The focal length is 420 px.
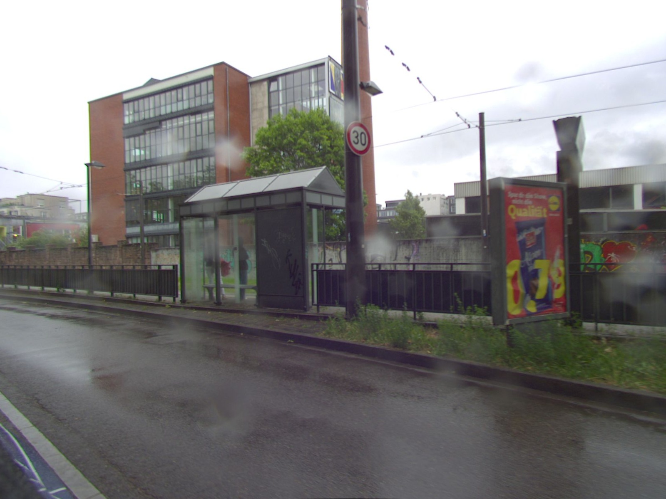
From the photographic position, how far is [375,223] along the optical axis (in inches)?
1720

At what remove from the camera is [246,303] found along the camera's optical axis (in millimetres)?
9893

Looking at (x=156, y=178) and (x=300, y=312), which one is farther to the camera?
(x=156, y=178)

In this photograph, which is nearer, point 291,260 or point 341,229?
point 291,260

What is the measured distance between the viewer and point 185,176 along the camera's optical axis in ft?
127

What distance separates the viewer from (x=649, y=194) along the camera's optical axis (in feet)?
71.4

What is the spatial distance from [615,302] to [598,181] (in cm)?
1665

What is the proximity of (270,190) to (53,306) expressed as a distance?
10.5 m

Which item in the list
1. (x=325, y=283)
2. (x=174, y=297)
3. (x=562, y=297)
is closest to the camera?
(x=562, y=297)

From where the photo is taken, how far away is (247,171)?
3257cm

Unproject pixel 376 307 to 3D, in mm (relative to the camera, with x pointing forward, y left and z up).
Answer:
(6720, -710, -918)

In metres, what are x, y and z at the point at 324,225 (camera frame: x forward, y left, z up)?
(9.32, 0.18, 0.53)

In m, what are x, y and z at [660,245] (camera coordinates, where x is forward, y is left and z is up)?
(13.42, -10.98, 0.12)

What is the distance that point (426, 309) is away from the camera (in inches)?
284

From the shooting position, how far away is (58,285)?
52.8 feet

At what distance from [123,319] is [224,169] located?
27.2 m

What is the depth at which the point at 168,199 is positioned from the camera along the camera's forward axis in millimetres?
40206

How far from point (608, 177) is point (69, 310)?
22837mm

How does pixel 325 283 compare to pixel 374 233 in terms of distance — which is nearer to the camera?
pixel 325 283

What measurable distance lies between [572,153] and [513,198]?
16.4m

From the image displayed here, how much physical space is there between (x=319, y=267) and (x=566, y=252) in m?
5.02

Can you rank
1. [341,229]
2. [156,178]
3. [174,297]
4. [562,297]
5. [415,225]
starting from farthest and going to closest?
1. [415,225]
2. [156,178]
3. [341,229]
4. [174,297]
5. [562,297]

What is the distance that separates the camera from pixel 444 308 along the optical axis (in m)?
7.06
